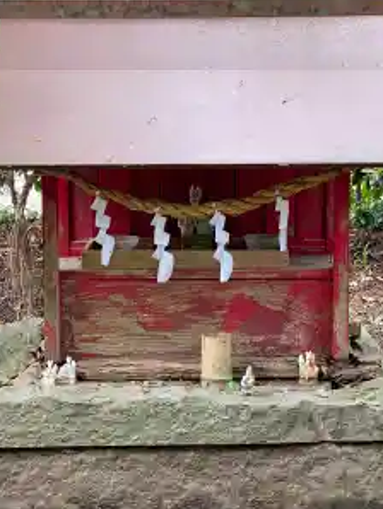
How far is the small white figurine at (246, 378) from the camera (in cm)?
280.7
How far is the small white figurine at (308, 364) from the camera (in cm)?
288.1
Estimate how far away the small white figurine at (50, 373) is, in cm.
281.6
